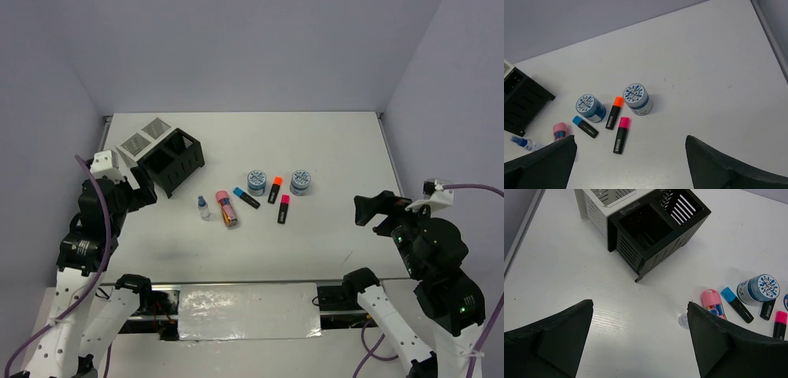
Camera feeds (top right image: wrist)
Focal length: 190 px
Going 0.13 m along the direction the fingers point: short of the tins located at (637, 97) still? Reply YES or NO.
YES
